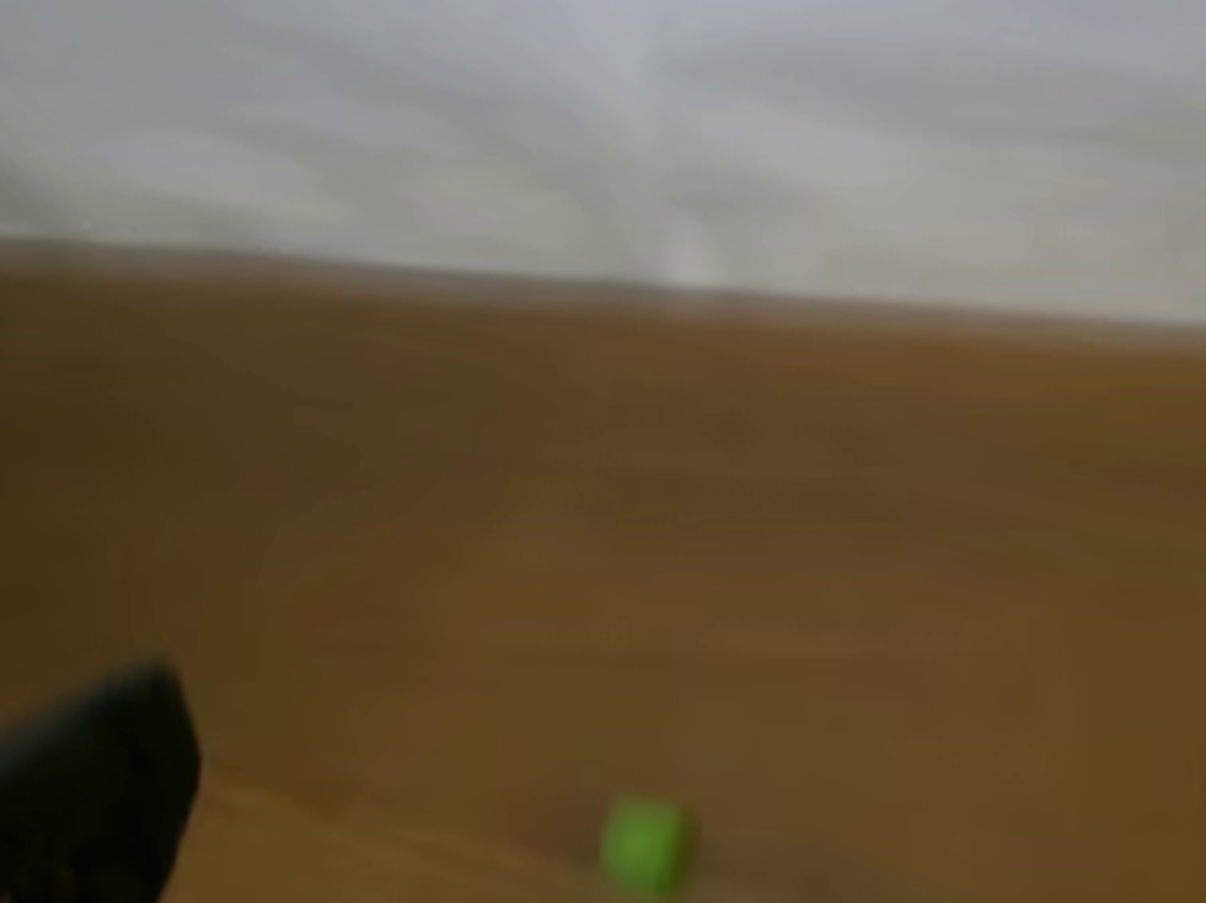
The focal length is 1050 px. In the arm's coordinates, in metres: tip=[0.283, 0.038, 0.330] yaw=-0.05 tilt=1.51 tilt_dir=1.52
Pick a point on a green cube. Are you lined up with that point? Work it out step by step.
Green cube: at (649, 824)
Where the gripper would land if lowered straight down: below the image
Error right in the image: about -0.064 m
Error up in the image: about 0.178 m
Image right, in the arm's axes = (cos(yaw), sin(yaw)) = (cos(-0.05), sin(-0.05)) = (0.999, -0.050)
Image up, in the arm's axes = (-sin(yaw), cos(yaw)) = (0.050, 0.999)
Move = error right * image right + error up * image up = -0.064 * (0.999, -0.050) + 0.178 * (0.050, 0.999) = (-0.055, 0.181) m
New position = tip + move = (0.283, 0.038) + (-0.055, 0.181) = (0.228, 0.219) m
Distance to move = sqrt((-0.055)^2 + 0.181^2) = 0.189 m
Lined up (within 0.02 m)? 0.189 >= 0.02, so no
